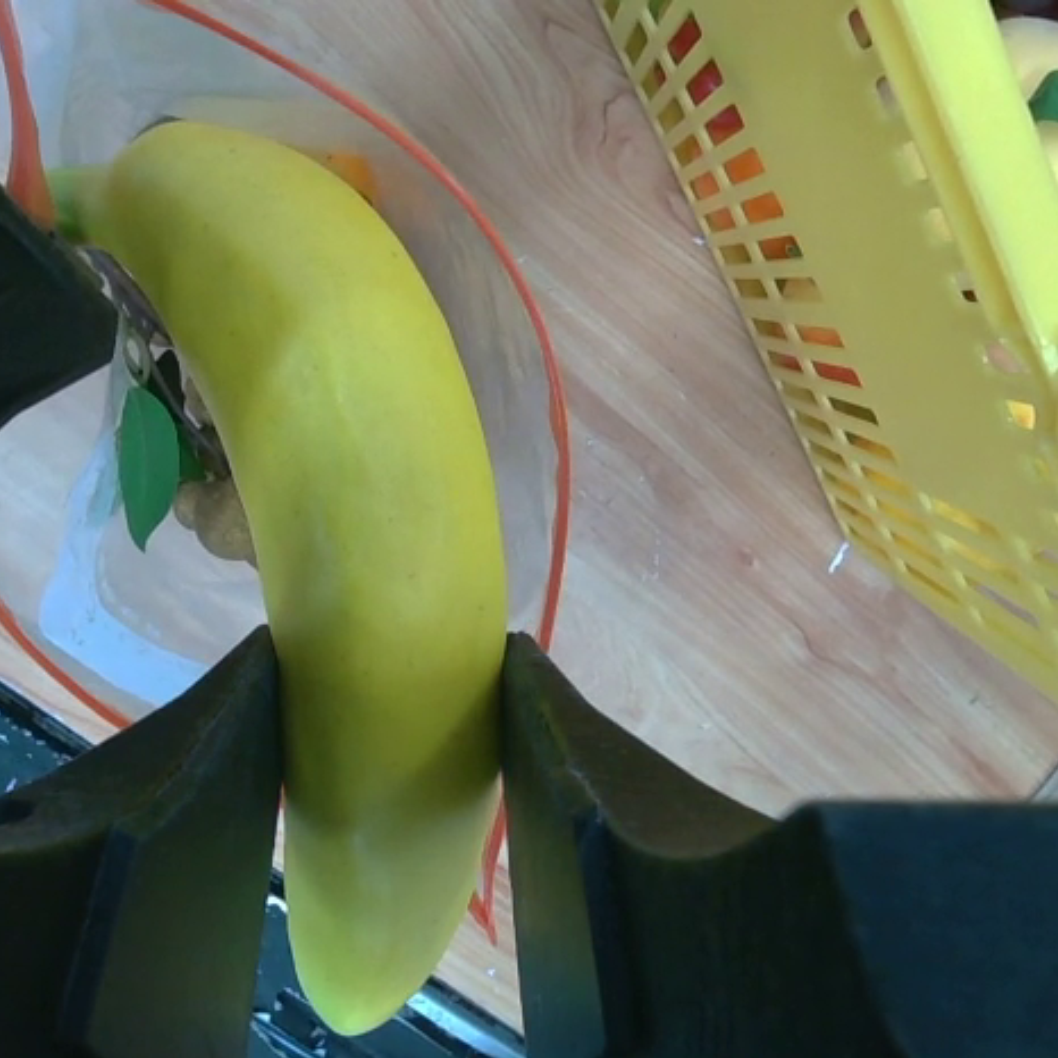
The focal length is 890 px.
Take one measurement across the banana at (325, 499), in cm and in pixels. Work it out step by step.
Physical size: about 13.3 cm
Opposite edges: (206, 125), (460, 921)
Size in the image = sqrt((460 - 206)^2 + (921 - 125)^2) = 836 px
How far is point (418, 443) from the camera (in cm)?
11.6
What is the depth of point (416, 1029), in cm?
45.6
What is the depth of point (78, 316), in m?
0.15
